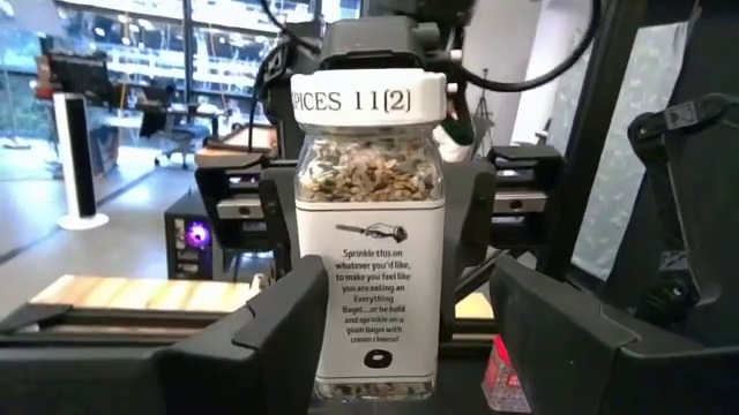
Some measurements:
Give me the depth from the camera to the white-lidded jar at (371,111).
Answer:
9.7cm, roughly.
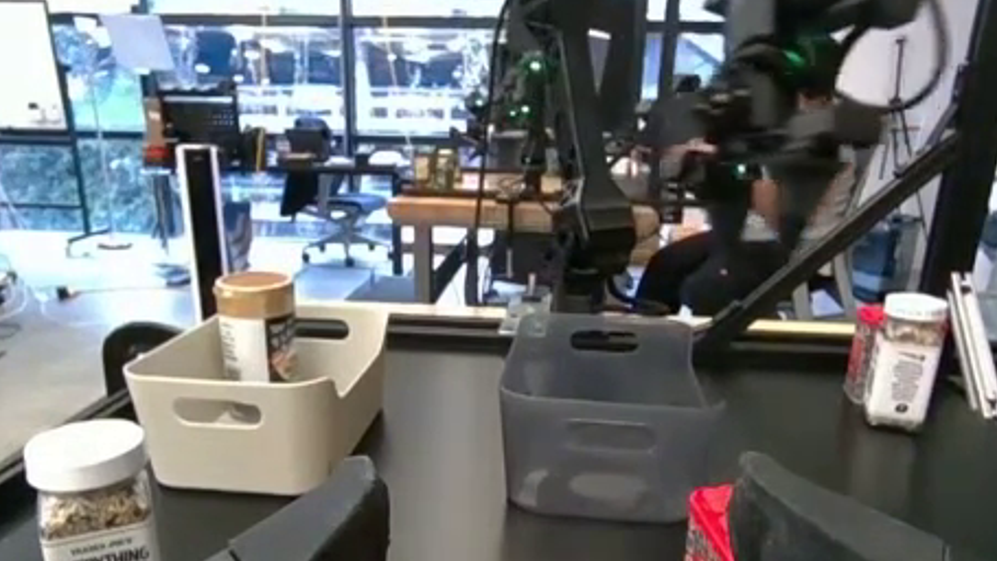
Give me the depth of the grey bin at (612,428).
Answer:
46.8cm, roughly.
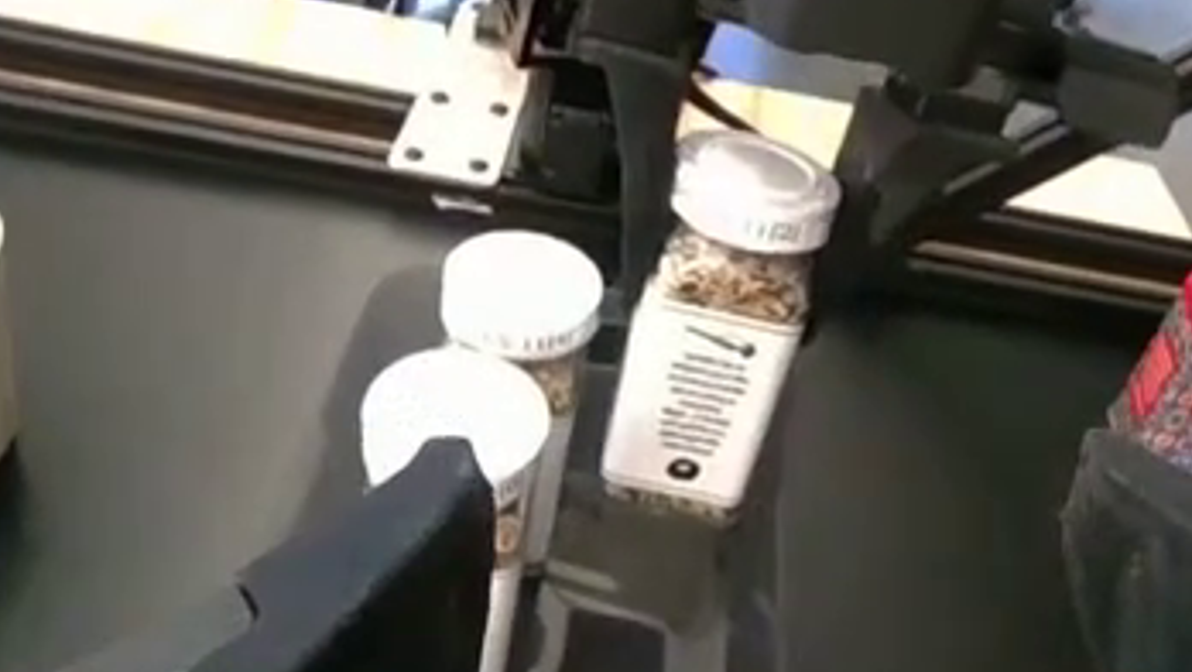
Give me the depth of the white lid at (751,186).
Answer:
28.4cm, roughly.
